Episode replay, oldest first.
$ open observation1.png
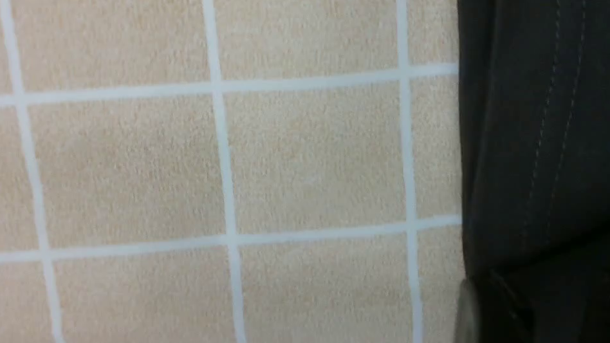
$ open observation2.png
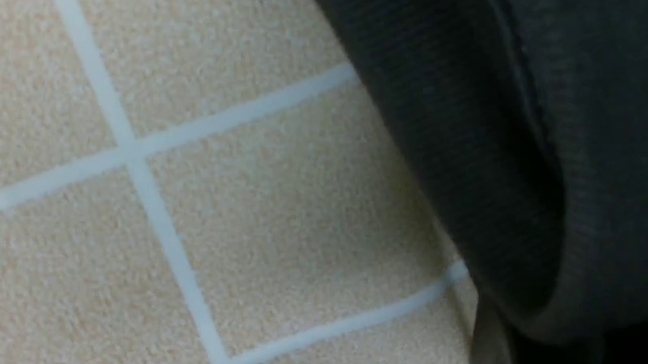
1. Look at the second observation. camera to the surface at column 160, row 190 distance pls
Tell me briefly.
I'd estimate 10.4cm.
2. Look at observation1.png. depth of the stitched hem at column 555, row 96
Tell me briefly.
I'd say 14.1cm.
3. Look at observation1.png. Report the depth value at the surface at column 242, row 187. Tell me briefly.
Around 15.3cm.
